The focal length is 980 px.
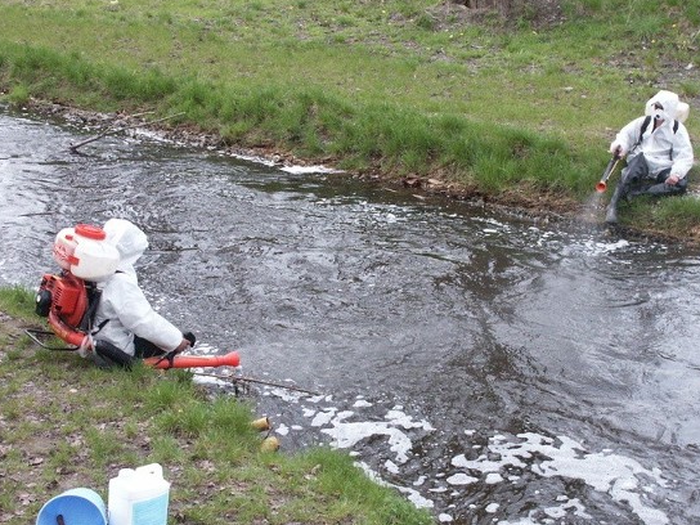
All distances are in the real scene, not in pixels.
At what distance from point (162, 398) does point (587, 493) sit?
329 cm

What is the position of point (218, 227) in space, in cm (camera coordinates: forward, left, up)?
(1257, 169, 45)

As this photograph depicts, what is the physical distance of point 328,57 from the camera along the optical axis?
62.3 feet

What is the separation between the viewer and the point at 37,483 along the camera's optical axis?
636 centimetres

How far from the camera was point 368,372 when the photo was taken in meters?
8.89

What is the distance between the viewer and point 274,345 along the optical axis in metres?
9.39

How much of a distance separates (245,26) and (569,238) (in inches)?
443

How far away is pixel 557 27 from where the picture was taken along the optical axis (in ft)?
64.5

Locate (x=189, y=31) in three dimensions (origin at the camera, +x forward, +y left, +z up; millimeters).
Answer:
(20911, 3405, 4910)

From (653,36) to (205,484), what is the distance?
49.3 feet

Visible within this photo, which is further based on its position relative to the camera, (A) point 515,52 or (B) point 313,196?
(A) point 515,52

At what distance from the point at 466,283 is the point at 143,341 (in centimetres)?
419

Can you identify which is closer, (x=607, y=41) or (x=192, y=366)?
(x=192, y=366)

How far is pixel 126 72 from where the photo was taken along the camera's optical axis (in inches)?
717

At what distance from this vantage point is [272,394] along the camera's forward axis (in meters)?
8.49

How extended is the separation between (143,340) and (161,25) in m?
14.7

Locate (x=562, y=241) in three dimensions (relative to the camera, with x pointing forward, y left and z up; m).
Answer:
(12.52, -2.72, 0.27)

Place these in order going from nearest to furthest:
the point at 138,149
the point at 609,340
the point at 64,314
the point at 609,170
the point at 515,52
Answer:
1. the point at 64,314
2. the point at 609,340
3. the point at 609,170
4. the point at 138,149
5. the point at 515,52

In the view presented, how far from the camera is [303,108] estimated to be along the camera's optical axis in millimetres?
16075

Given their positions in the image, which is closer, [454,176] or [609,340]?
[609,340]

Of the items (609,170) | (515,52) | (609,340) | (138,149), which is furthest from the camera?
(515,52)

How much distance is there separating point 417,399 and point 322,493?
200cm

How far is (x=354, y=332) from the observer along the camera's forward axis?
9.71 m
